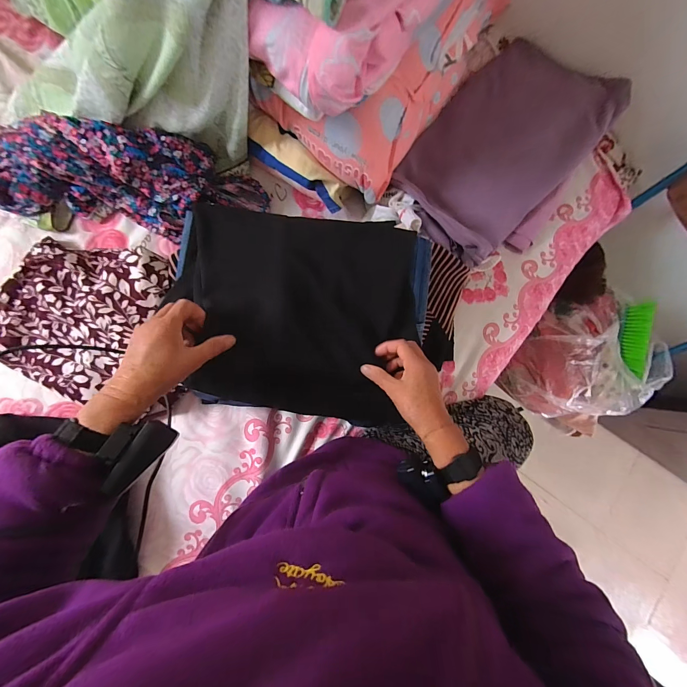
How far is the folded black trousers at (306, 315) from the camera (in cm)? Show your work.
Edges: (162, 303), (415, 303)
Real size ≈ 34.6 cm
Size in the image = 415 − 162 = 253 px
Focal length ≈ 310 px
Depth = focal length × real size ÷ size in the image = 310 × 34.6 ÷ 253 = 42.4 cm
